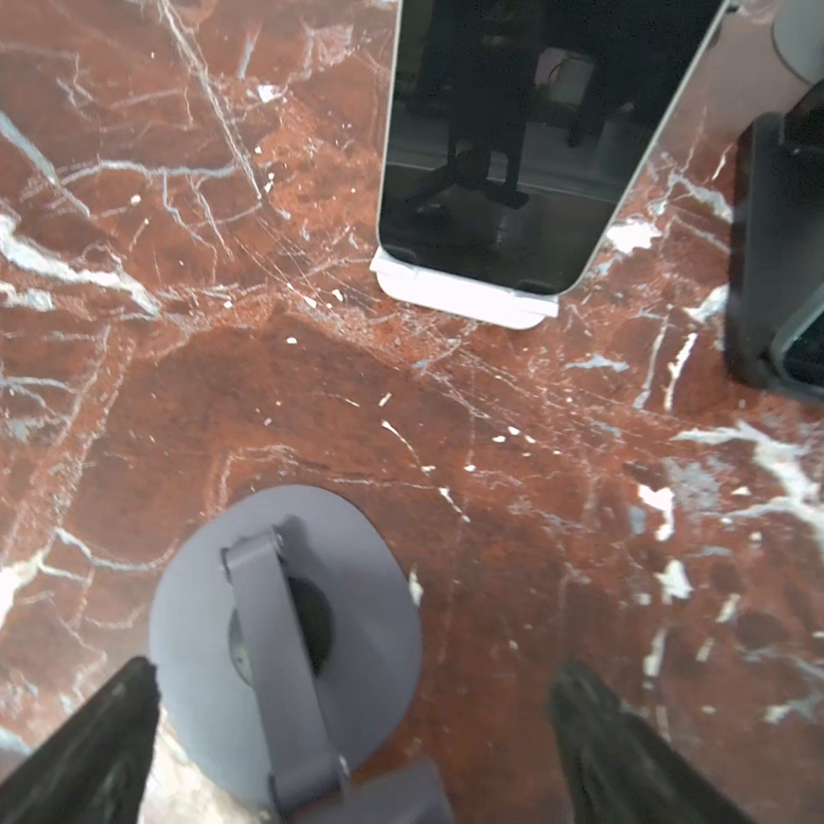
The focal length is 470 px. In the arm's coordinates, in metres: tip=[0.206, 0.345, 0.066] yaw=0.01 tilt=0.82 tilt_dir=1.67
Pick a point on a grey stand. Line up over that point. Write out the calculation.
Grey stand: pixel (368, 571)
Spot straight below the gripper: (358, 651)
Offset right in the image ≈ 0.003 m
Offset up in the image ≈ 0.022 m
Image right, in the arm's axes = (cos(yaw), sin(yaw)) = (cos(0.01), sin(0.01)) = (1.000, 0.010)
Image up, in the arm's axes = (-sin(yaw), cos(yaw)) = (-0.010, 1.000)
Move = offset right × image right + offset up × image up = 0.003 × (1.000, 0.010) + 0.022 × (-0.010, 1.000) = (0.003, 0.022) m
Target = tip + move = (0.206, 0.345) + (0.003, 0.022) = (0.209, 0.367) m
Length of the move = √(0.003² + 0.022²) = 0.022 m
Lined up already (within 0.02 m)? 0.022 ≥ 0.02, so no
